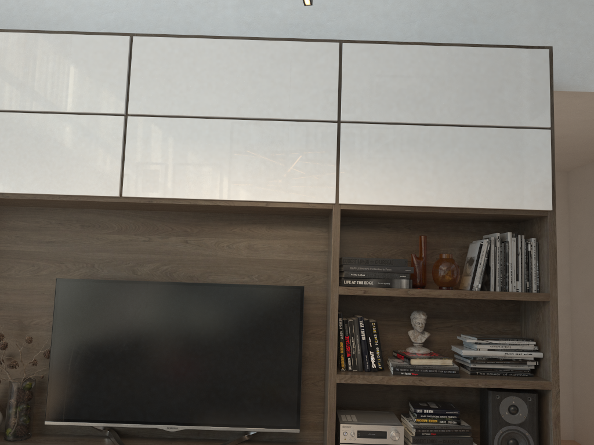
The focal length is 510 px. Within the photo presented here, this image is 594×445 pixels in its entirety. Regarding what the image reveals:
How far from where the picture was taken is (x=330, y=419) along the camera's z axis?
2288mm

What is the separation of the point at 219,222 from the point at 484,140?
1.37m

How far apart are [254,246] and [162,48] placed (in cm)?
107

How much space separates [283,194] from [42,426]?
1.69 m

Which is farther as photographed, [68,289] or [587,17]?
[587,17]

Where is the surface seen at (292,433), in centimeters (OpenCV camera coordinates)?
(-2, 106, 258)

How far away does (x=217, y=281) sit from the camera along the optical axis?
2.66m

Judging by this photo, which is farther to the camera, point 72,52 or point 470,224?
point 470,224

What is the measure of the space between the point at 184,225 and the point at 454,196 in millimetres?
1362

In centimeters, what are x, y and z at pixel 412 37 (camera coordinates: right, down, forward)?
(63, -101, 282)

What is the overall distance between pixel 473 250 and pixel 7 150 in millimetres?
2275

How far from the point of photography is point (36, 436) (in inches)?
99.7

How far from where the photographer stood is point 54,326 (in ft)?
8.21

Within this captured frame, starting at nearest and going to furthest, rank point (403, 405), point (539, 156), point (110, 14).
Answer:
point (539, 156), point (403, 405), point (110, 14)

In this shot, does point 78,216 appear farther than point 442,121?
Yes

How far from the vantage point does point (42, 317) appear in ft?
8.66

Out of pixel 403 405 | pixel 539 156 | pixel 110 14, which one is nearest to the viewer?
pixel 539 156

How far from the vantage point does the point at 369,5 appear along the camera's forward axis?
283 centimetres

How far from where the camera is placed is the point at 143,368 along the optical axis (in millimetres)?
2483

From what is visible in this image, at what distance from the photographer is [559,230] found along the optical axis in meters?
4.71

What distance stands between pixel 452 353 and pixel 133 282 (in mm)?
1643

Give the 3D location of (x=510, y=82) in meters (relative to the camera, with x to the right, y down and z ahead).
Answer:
(1.01, -0.66, 2.43)

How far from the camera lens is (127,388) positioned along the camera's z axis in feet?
8.12
